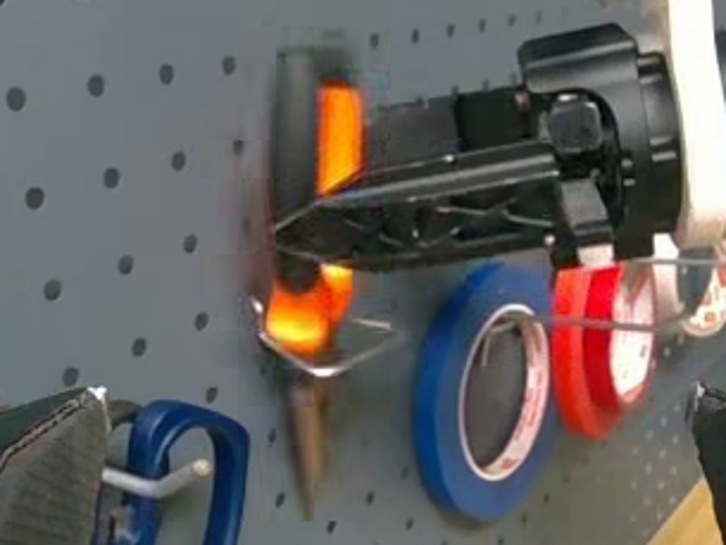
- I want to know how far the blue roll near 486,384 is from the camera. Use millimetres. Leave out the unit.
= 418
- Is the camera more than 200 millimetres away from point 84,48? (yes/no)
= yes
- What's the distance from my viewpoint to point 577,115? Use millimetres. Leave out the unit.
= 262
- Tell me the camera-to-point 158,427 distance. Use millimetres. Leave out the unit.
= 247
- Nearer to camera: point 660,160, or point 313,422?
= point 660,160
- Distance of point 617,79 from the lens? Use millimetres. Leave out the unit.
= 262
